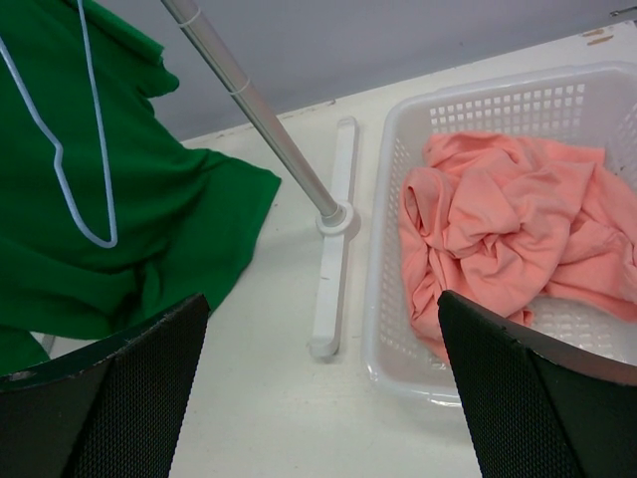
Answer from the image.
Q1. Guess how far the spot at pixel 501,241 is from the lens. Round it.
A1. 38 centimeters

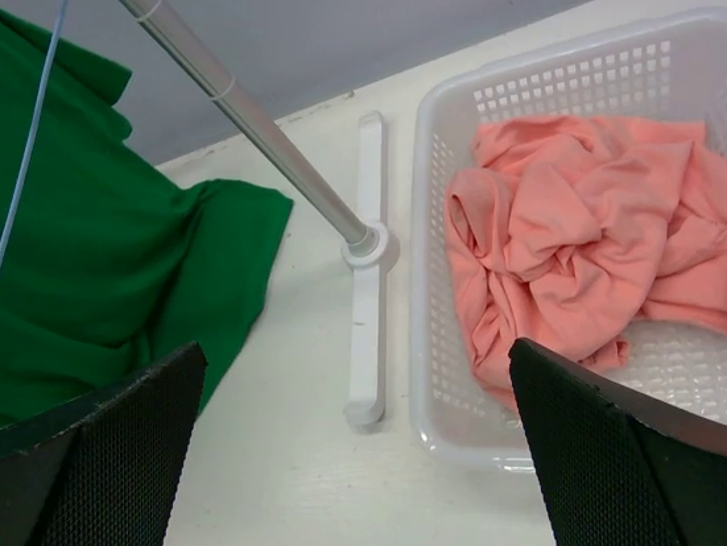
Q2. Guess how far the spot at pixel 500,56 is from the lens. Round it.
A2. 62 centimeters

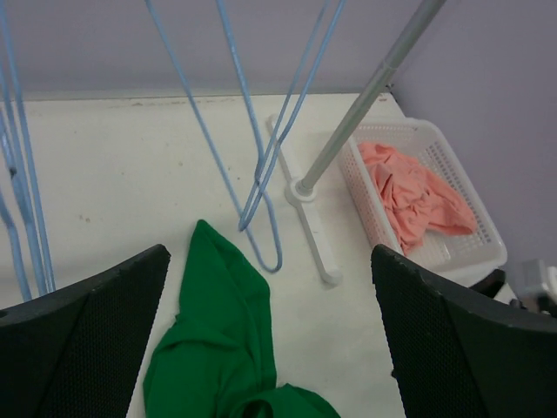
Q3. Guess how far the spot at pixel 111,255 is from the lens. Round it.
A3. 50 centimeters

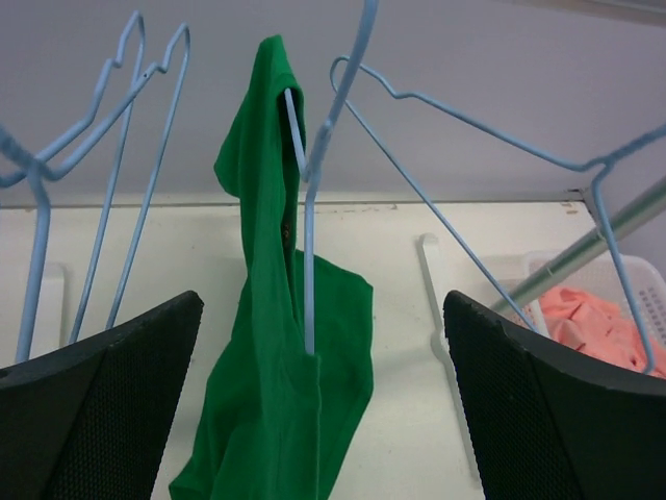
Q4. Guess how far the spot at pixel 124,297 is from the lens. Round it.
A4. 54 centimeters

